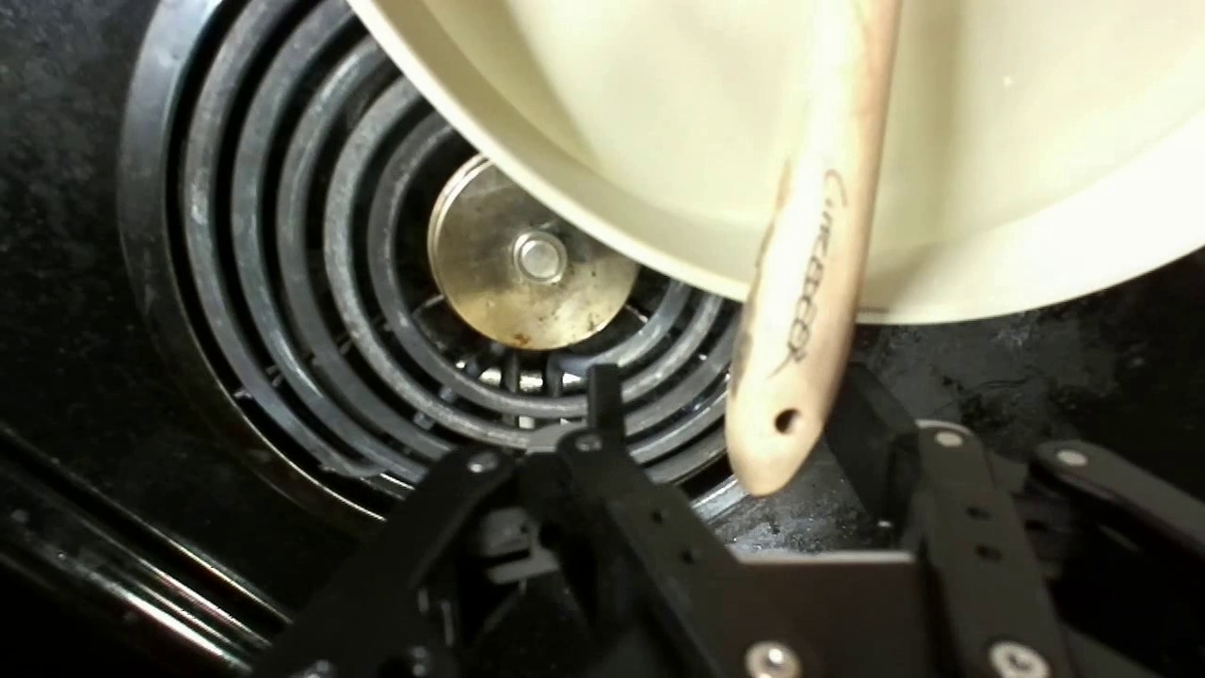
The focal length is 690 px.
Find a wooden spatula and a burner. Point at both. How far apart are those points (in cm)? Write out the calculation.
Wooden spatula: pixel (801, 304), depth ≈ 14.1 cm
Burner: pixel (303, 177), depth ≈ 18.2 cm
Difference in the image plane ≈ 12.5 cm
Depth difference = 18.2 - 14.1 = 4.1 cm
Total distance = sqrt(difference in the image plane^2 + depth difference^2) = sqrt(12.5^2 + 4.1^2) = 13.2 cm
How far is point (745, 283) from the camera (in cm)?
15.3
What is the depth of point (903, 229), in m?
0.19
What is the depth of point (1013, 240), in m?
0.18
